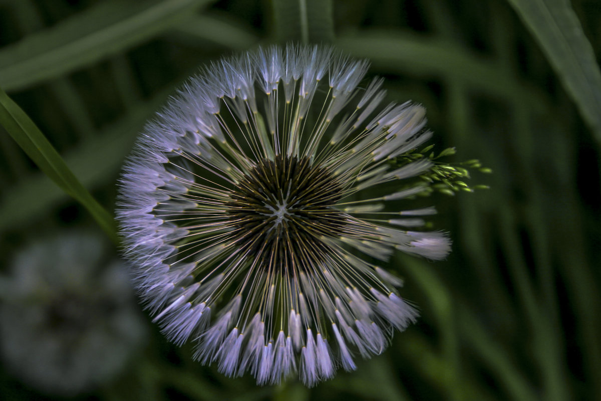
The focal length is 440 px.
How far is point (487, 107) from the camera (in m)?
0.08
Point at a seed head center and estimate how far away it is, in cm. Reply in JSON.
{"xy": [285, 211], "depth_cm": 5.7}
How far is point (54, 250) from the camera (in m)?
0.08
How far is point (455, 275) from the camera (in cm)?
7.8
